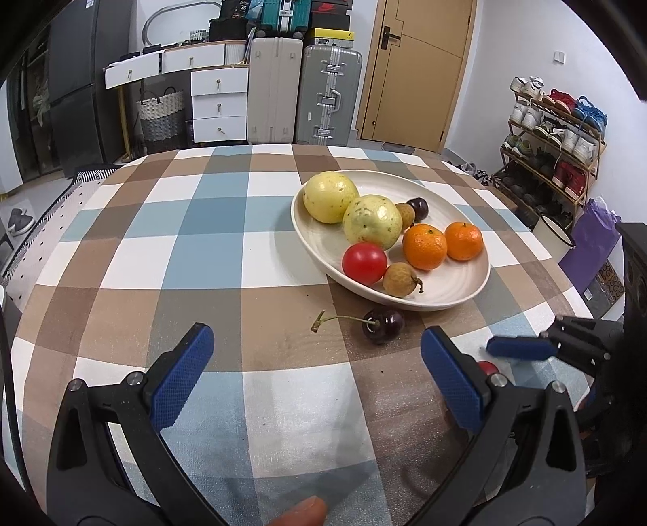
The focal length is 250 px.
Which is the closer of the two, the spot at column 252, row 456 or the white plate at column 457, row 291?
Answer: The spot at column 252, row 456
What is the Euclidean distance between the white plate at column 457, row 291 and the spot at column 276, row 128?
Answer: 71 inches
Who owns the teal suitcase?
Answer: The photo can't show who owns it.
If I'm looking through this camera, how far away is the spot at column 276, row 128?
Answer: 66 inches
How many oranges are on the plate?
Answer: Two oranges
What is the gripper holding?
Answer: Nothing
Next: depth of the spot at column 393, row 205 minus depth of the spot at column 375, row 346.
Answer: 2 inches
